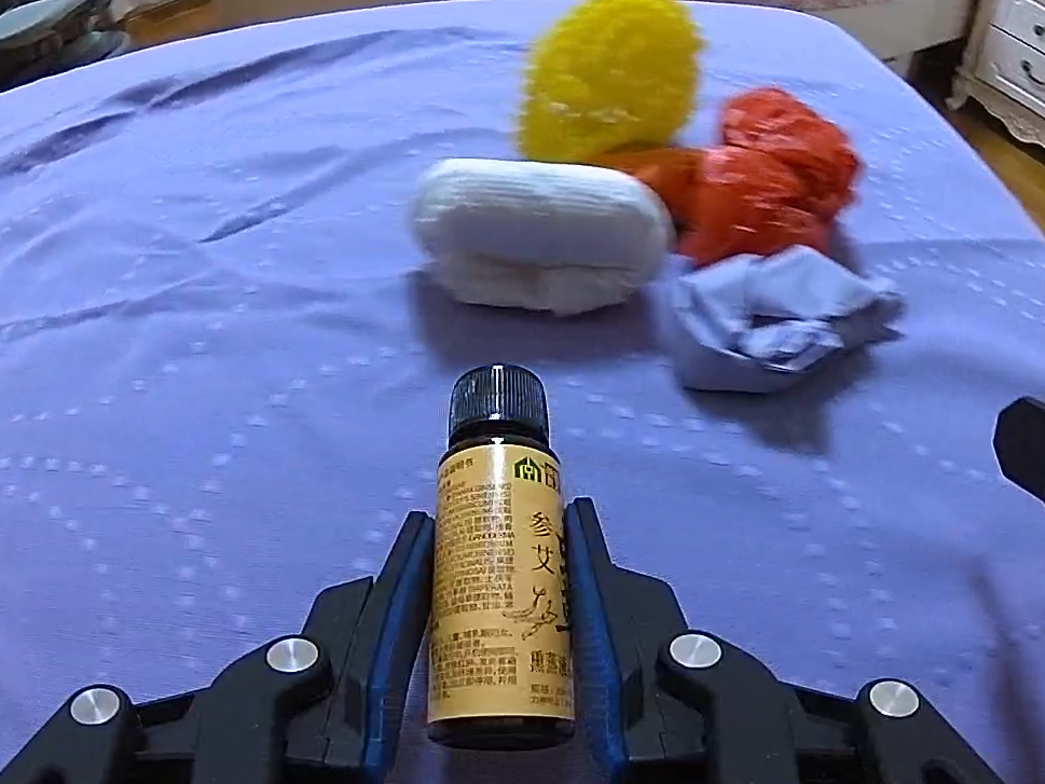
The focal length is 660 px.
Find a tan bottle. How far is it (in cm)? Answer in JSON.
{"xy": [497, 627], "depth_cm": 9.4}
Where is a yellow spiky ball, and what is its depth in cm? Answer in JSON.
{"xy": [610, 76], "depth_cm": 19.1}
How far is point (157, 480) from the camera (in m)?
0.147
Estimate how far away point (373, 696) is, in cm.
7.2
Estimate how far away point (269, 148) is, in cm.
25.0
